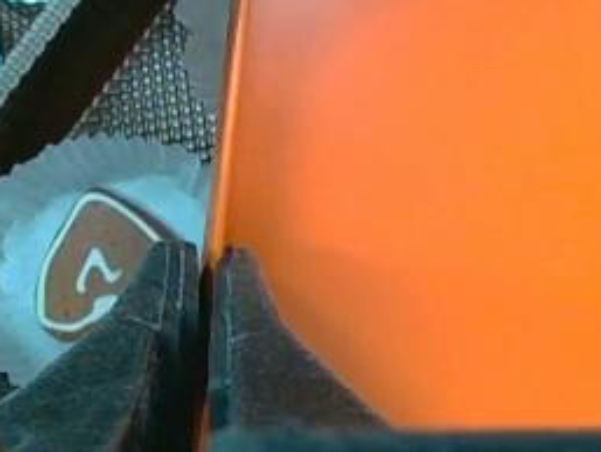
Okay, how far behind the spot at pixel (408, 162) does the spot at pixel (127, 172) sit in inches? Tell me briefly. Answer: 5.0 inches behind.
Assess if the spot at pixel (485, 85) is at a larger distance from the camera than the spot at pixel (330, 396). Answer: yep
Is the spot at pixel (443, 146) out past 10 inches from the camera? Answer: nope
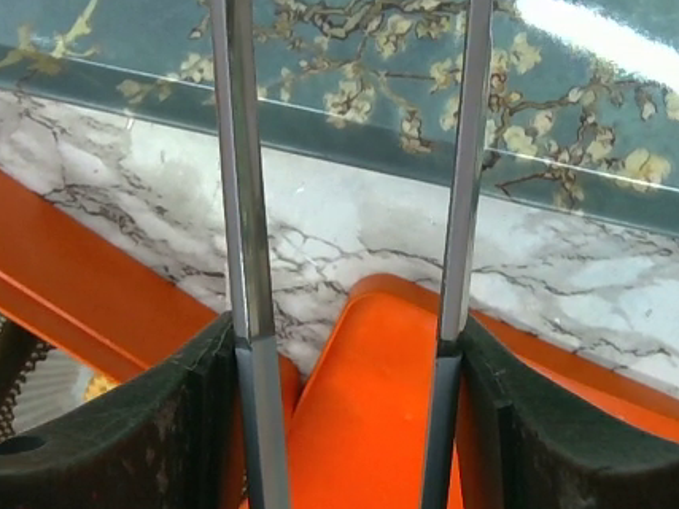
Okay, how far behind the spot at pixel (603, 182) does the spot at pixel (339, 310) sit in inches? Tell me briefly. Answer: 1.5 inches behind.
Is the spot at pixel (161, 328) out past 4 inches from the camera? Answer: yep
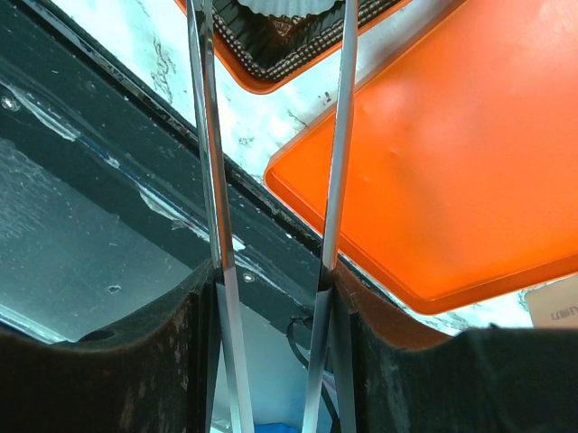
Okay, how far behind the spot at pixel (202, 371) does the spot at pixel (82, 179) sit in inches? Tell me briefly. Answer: 8.0 inches behind.
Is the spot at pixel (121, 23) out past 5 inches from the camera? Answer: yep
